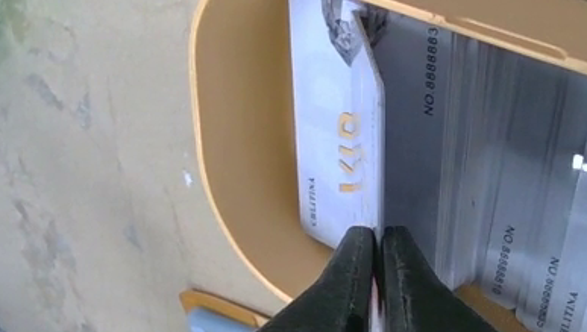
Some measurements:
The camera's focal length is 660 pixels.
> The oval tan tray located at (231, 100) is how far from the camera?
20.0 centimeters
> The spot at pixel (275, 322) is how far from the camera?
9.2 centimeters
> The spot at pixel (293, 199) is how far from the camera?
22.2 centimeters
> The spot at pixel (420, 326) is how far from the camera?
8.6 centimeters
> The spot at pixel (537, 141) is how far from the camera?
15.2 centimeters
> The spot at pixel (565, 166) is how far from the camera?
15.0 centimeters
